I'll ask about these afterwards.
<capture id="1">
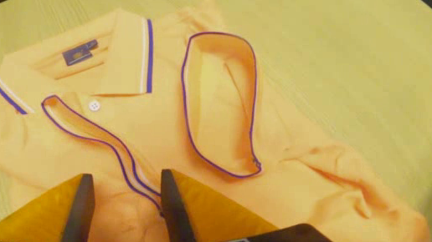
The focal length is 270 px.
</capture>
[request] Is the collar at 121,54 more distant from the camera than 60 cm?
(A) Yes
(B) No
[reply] (B)
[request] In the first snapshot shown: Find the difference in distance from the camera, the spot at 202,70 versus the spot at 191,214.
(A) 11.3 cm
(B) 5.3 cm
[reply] (A)
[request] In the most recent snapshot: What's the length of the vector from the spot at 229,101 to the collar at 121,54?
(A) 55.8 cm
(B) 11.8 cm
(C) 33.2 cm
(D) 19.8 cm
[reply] (B)
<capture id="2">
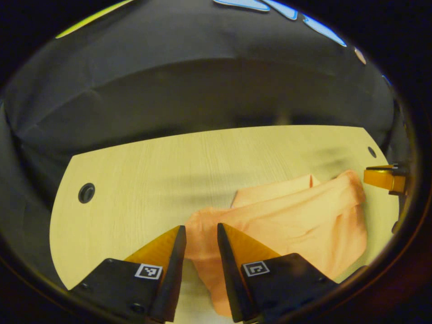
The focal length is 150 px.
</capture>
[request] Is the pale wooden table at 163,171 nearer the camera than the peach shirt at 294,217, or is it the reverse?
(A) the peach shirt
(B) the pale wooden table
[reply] (A)
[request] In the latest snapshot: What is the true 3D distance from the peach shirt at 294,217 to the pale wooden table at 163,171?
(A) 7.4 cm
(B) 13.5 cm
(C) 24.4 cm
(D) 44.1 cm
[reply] (C)
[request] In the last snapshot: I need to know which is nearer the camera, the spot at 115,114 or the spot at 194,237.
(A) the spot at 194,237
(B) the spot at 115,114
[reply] (A)
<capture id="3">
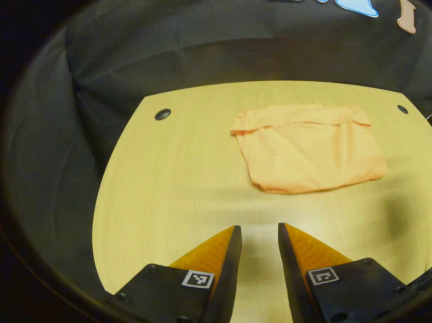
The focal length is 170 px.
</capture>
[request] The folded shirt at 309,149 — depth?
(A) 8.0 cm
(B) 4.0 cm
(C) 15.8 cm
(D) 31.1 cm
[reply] (D)
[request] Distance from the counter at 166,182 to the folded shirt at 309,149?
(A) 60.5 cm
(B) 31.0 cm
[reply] (B)
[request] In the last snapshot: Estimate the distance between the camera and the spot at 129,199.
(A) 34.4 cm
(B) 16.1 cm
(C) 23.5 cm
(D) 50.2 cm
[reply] (A)
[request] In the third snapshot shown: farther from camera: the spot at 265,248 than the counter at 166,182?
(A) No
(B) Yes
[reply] (A)
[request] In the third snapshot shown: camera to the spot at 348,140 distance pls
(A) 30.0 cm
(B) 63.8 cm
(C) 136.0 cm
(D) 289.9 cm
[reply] (A)
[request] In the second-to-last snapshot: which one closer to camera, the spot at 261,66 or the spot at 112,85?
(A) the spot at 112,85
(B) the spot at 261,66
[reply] (A)
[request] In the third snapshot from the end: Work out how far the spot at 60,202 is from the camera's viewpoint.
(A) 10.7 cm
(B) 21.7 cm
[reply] (A)
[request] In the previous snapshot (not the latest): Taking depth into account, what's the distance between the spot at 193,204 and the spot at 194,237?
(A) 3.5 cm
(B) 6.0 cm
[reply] (B)
